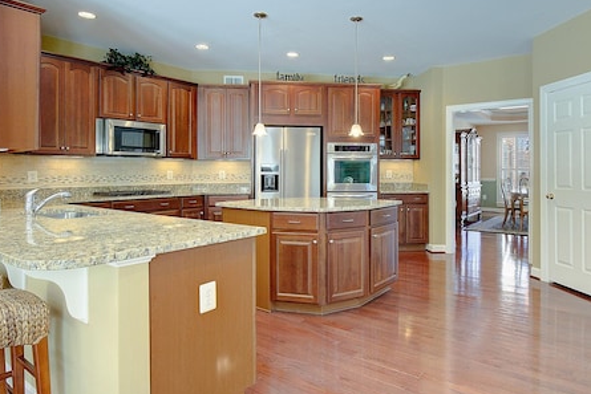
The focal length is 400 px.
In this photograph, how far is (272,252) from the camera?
3.31 m

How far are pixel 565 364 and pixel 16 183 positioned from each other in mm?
4901

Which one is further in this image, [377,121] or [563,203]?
[377,121]

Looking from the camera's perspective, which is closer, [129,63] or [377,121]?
[129,63]

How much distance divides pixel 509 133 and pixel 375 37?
7697 millimetres

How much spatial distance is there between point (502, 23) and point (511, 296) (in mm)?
2586

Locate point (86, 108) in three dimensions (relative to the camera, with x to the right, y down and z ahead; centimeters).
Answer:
(-223, -96, 426)

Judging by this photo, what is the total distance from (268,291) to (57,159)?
2903mm

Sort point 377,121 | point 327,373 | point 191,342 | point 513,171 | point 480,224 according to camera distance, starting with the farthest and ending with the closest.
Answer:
point 513,171 → point 480,224 → point 377,121 → point 327,373 → point 191,342

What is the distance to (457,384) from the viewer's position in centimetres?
225

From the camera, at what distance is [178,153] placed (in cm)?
525

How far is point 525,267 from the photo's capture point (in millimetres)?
4805

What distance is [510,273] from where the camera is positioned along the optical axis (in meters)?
4.52

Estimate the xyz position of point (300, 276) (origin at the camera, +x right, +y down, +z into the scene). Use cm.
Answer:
(4, 63, 328)

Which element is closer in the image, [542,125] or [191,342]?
[191,342]

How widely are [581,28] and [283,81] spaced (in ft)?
10.9

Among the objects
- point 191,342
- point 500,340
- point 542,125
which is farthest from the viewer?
point 542,125

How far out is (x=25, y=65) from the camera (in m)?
2.79

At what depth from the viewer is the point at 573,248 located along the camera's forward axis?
386 cm

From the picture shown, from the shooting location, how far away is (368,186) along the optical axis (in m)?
5.56

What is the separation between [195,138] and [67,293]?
3.94 metres

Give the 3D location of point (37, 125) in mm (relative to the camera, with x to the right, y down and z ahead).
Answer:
(-1849, -521, 2878)

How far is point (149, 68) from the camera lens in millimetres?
4838
